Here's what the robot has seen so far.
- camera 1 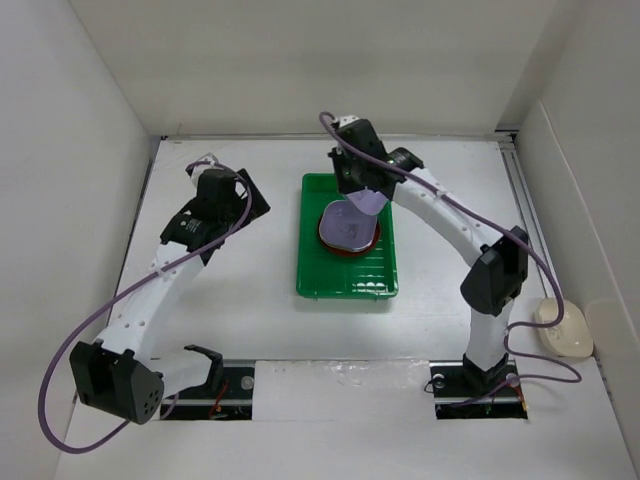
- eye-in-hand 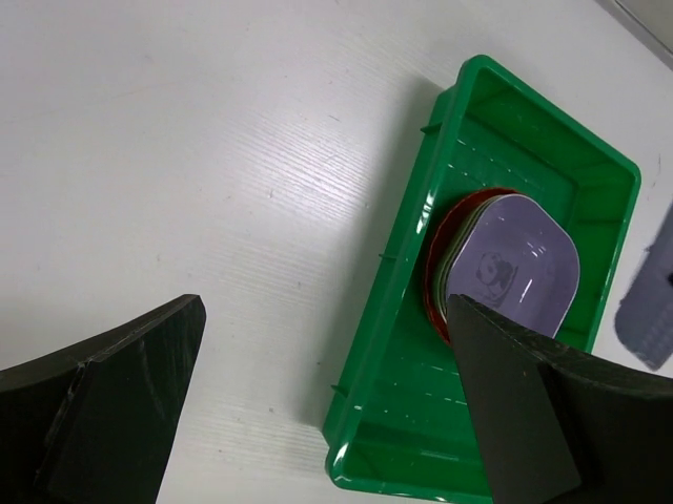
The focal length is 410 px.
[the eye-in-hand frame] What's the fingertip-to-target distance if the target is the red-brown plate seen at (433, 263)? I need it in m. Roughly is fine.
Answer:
0.24 metres
